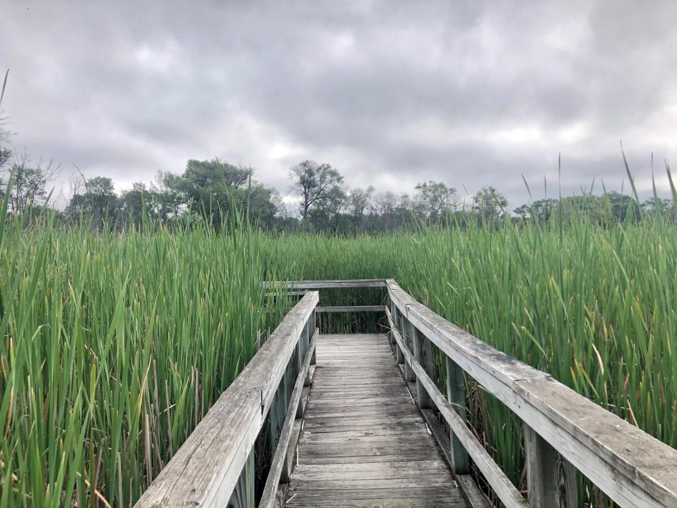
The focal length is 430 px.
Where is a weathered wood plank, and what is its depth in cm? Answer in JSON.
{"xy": [372, 470], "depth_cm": 305.1}
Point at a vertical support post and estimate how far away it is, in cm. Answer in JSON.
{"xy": [461, 410], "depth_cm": 279.9}
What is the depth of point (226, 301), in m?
2.69
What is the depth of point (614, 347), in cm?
215.0
